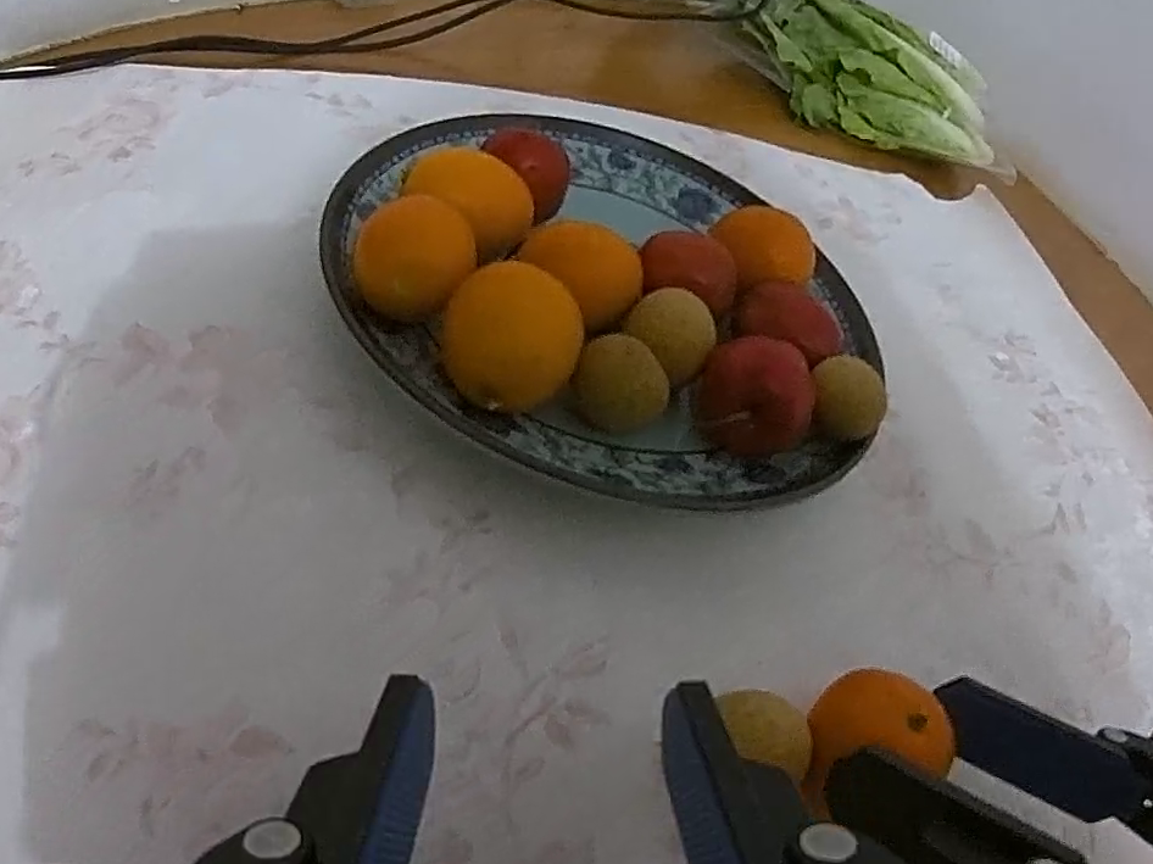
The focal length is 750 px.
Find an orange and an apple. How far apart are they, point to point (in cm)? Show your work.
Orange: pixel (514, 332), depth: about 16.2 cm
Apple: pixel (758, 393), depth: about 17.5 cm
Offset in the image plane: about 6.0 cm
Depth offset = 17.5 - 16.2 = 1.3 cm
Total distance = sqrt(offset in the image plane^2 + depth offset^2) = sqrt(6.0^2 + 1.3^2) = 6.1 cm
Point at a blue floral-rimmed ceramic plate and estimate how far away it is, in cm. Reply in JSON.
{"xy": [630, 183], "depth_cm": 25.9}
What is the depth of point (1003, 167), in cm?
38.4
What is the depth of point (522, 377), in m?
0.165
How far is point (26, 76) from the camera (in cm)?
23.9
